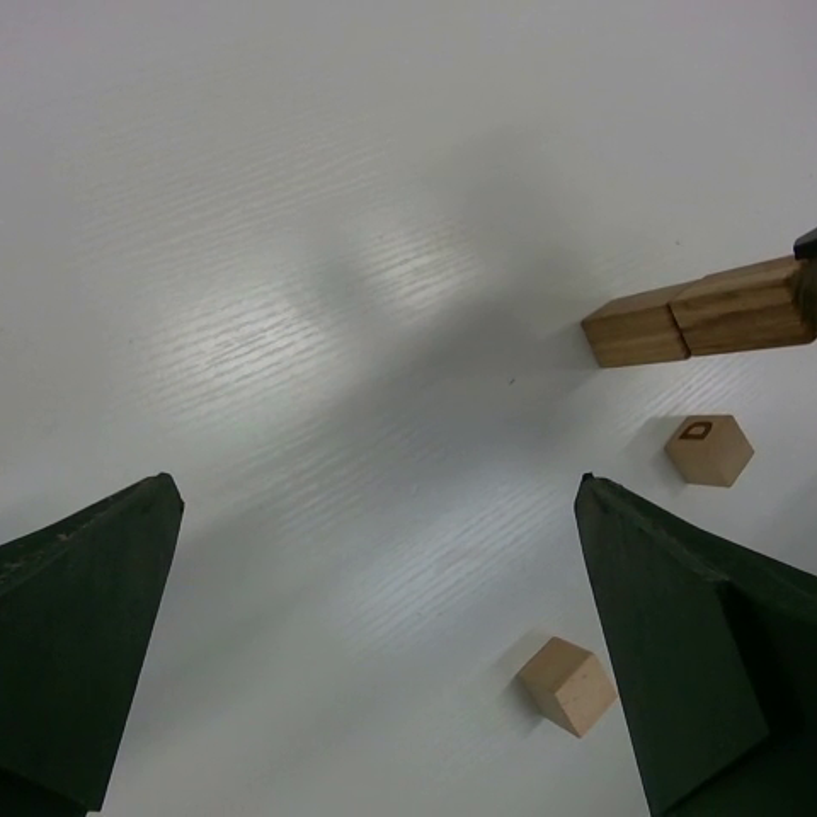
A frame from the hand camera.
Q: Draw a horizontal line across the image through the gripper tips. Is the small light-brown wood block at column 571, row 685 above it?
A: no
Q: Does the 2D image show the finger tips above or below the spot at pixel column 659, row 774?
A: above
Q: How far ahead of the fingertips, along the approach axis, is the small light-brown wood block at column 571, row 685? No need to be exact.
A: 21 mm
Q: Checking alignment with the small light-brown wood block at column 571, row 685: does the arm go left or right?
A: right
